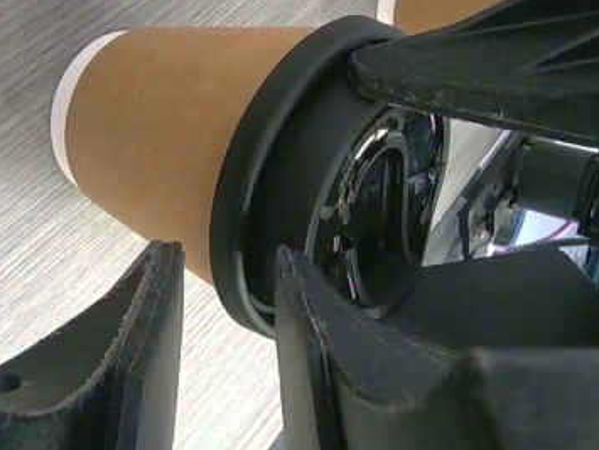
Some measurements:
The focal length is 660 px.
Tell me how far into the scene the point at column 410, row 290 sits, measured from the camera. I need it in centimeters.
19.8 centimeters.
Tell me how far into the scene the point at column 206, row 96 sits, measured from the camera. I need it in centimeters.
15.8 centimeters.
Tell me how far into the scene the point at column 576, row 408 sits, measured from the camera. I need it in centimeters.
3.5 centimeters.
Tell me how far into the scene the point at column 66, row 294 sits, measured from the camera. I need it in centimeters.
23.6 centimeters.
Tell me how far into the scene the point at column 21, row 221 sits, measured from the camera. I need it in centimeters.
21.1 centimeters.
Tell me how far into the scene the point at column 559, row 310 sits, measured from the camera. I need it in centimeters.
19.5 centimeters.
